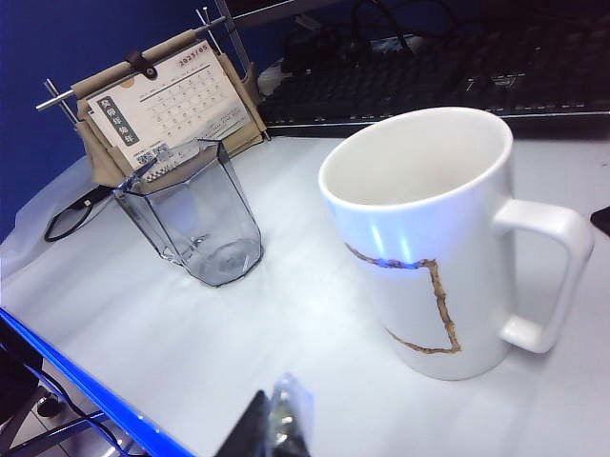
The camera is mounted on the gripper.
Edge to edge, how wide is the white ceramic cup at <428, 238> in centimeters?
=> about 8.5 centimeters
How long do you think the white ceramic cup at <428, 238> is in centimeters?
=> about 12.3 centimeters
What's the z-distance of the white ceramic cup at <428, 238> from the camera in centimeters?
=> about 16.7 centimeters
